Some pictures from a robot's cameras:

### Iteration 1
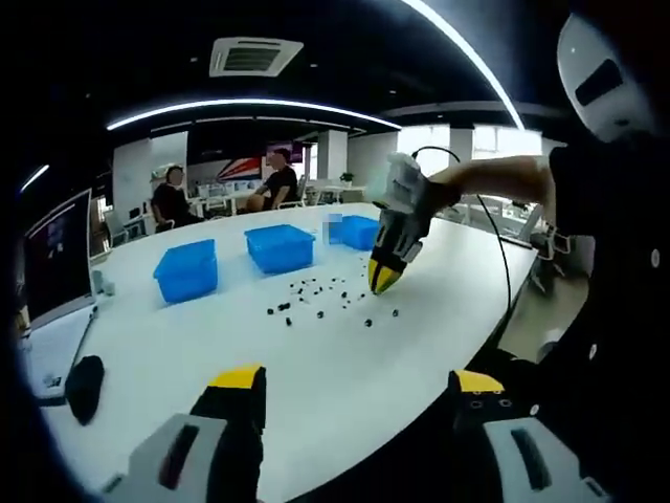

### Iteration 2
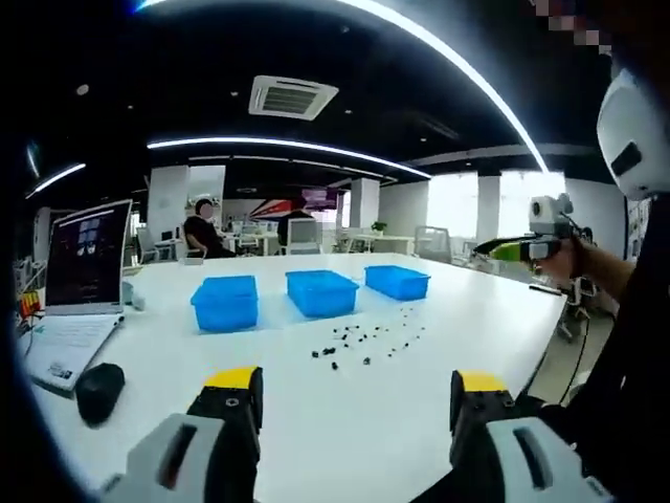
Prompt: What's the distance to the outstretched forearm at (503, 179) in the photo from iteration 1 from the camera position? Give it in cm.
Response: 23.1

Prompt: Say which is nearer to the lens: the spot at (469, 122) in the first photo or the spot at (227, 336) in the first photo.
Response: spot at (227, 336) in the first photo

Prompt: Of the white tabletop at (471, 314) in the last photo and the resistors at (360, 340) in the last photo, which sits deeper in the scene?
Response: white tabletop

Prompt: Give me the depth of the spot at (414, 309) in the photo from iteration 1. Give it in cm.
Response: 30.0

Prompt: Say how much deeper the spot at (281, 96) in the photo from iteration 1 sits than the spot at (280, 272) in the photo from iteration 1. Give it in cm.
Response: 236.0

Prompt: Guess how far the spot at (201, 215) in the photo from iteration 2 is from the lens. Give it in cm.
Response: 221.8

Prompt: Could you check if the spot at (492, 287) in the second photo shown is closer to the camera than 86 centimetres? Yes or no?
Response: yes

